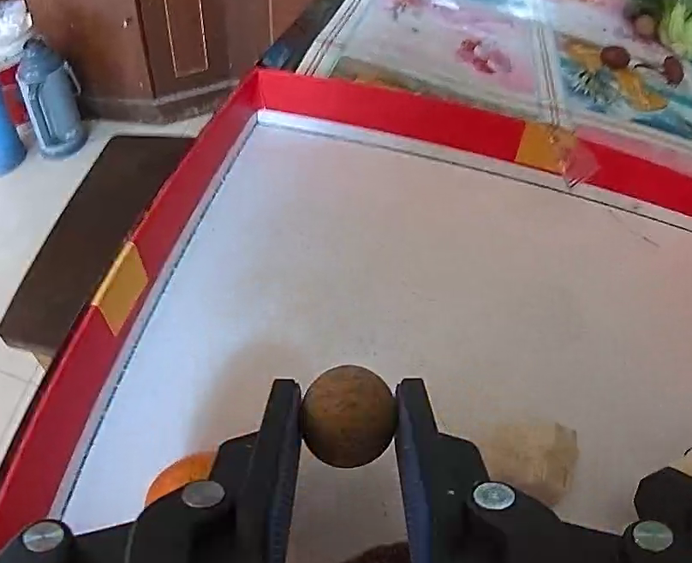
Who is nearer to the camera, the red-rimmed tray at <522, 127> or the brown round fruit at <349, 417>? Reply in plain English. The brown round fruit is in front.
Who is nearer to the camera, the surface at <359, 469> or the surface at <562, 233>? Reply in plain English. The surface at <359, 469> is in front.
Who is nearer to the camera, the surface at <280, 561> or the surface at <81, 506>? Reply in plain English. The surface at <280, 561> is in front.
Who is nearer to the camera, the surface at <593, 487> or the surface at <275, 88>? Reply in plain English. The surface at <593, 487> is in front.
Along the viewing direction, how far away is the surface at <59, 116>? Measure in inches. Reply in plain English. Roughly 51.4 inches.
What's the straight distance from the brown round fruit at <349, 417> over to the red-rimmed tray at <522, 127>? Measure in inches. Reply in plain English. approx 6.4 inches
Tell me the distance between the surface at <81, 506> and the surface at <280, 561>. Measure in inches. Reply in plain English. Roughly 3.3 inches.
